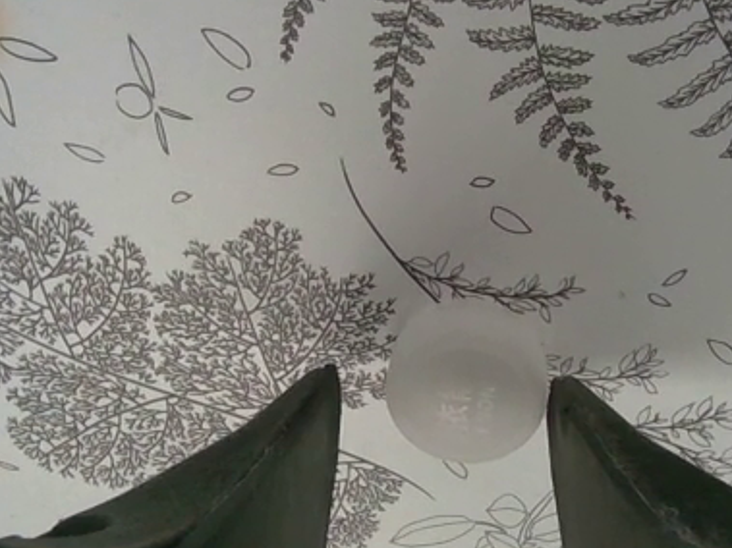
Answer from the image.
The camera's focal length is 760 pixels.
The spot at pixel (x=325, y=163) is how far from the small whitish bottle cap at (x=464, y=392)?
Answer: 50 millimetres
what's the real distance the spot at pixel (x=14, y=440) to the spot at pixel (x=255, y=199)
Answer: 88 millimetres
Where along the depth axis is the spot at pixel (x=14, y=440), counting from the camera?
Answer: 185 millimetres
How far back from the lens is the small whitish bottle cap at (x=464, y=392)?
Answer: 141 millimetres
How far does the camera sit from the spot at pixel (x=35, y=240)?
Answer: 162 millimetres
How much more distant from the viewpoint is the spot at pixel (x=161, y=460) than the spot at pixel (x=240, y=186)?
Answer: 32 millimetres
